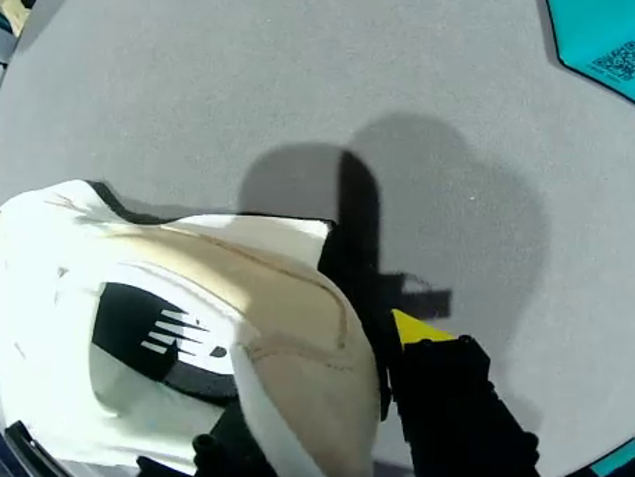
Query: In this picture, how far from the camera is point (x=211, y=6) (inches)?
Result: 5.5
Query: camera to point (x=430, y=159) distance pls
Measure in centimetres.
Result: 13.8
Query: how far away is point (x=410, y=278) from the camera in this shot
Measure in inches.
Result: 5.7
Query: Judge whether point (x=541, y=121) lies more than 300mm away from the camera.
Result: No
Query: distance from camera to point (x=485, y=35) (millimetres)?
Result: 125
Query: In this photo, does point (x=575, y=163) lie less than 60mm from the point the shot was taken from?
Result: No
